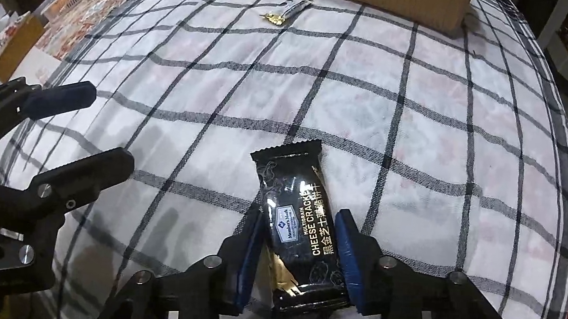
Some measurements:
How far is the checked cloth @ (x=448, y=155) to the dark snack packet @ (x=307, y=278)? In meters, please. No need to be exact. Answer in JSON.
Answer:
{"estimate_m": 0.12}
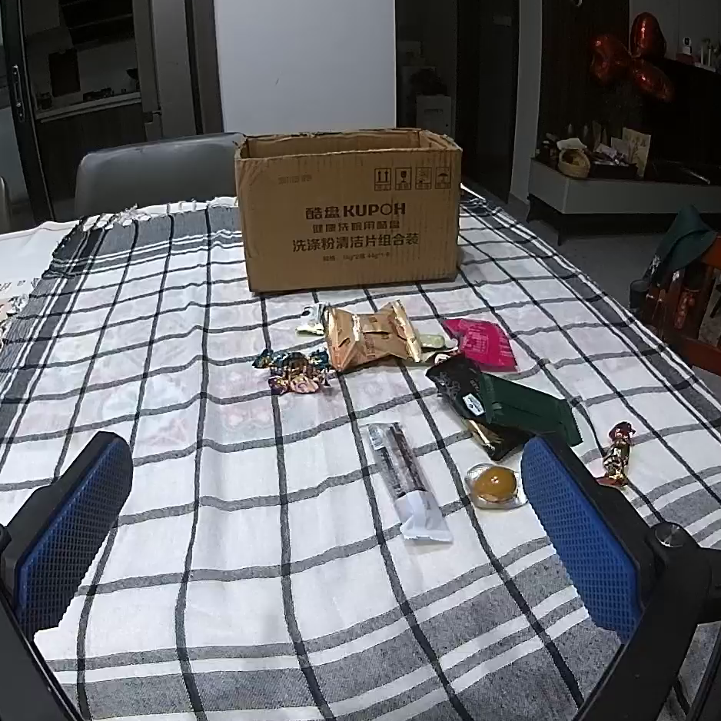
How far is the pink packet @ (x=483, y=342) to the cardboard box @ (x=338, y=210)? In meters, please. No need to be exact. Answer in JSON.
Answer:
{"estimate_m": 0.20}
